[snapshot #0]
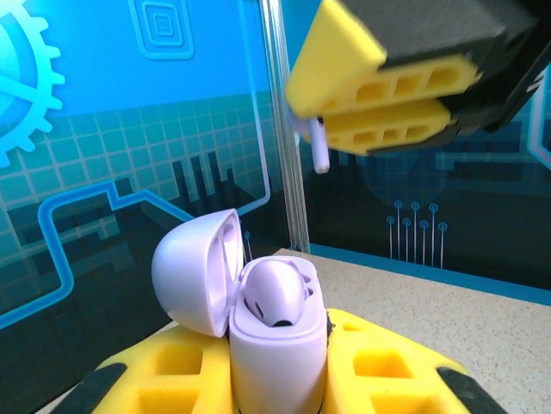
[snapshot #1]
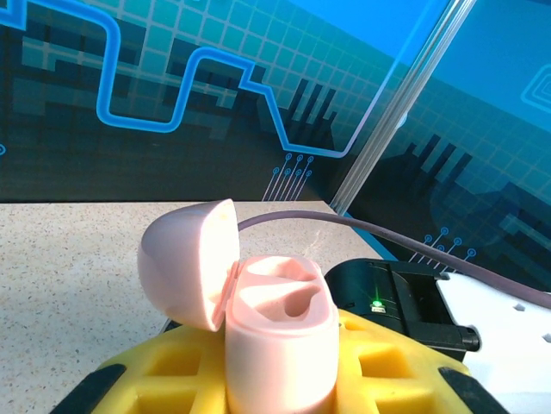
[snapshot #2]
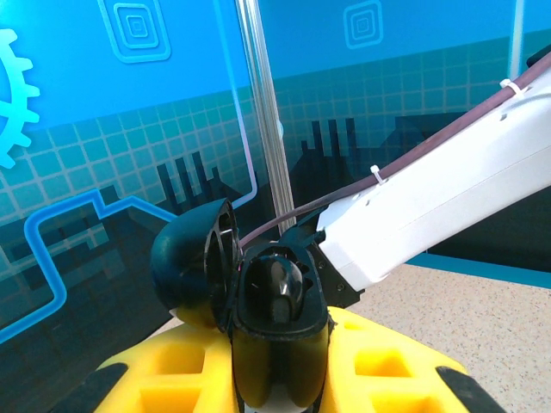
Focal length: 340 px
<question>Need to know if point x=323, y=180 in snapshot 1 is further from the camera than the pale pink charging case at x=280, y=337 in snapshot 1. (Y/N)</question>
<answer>Y.</answer>
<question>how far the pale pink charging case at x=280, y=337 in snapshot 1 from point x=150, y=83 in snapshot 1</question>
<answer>Approximately 53.1 centimetres.</answer>
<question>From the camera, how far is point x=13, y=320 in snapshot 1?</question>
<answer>Approximately 36.0 centimetres.</answer>
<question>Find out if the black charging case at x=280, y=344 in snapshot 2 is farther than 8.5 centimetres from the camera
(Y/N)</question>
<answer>N.</answer>
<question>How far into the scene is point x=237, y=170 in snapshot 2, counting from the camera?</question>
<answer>Approximately 79.3 centimetres.</answer>
